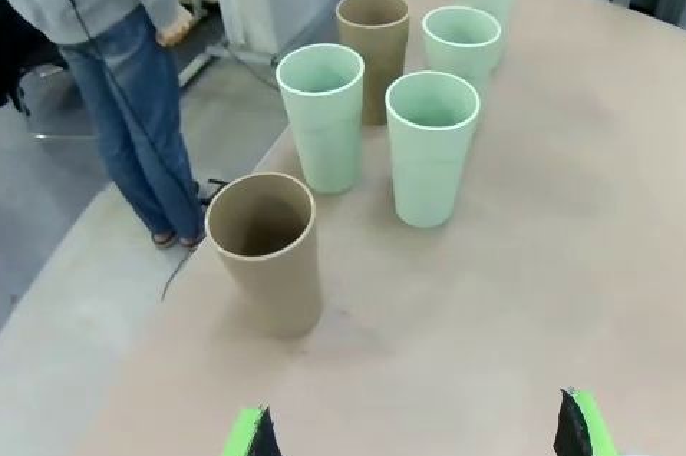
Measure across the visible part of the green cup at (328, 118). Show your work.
True span ≈ 7.3 cm
Edge pixels: (289, 118), (359, 118)
Span in pixels = 359 − 289 = 70 px
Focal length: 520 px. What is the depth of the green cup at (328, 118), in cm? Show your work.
Distance from the camera = focal length × true span / span in pixels = 520 × 7.3 / 70 = 54.2 cm
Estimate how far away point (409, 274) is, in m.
0.553
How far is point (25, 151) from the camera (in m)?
2.096
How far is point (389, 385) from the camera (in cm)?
48.6
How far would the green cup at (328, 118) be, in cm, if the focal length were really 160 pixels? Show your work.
Distance from the camera = focal length × true span / span in pixels = 160 × 7.3 / 70 = 16.7 cm
